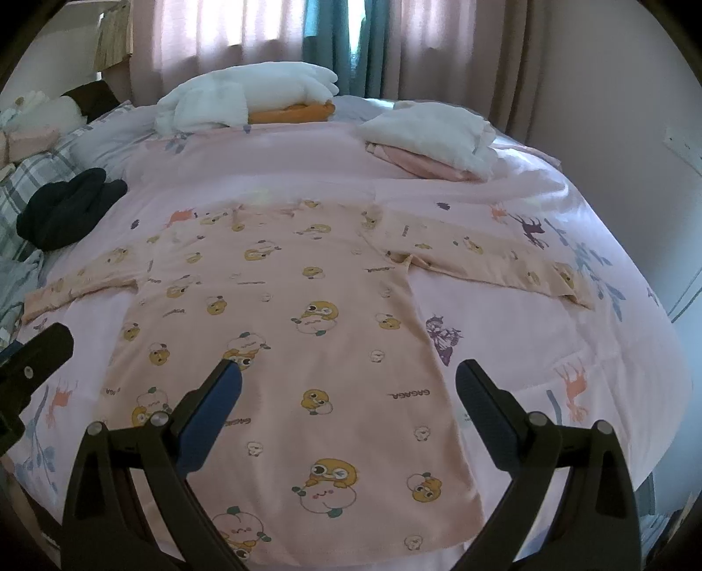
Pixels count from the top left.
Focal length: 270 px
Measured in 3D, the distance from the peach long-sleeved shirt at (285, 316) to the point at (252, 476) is 0.156 meters.
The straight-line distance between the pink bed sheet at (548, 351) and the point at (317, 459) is 0.266 meters.
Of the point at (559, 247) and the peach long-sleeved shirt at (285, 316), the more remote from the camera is the point at (559, 247).
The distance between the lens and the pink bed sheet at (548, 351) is 0.243 meters.
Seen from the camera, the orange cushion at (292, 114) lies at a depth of 0.593 meters.
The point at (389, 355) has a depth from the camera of 0.239 meters.
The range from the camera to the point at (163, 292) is 0.276 meters.
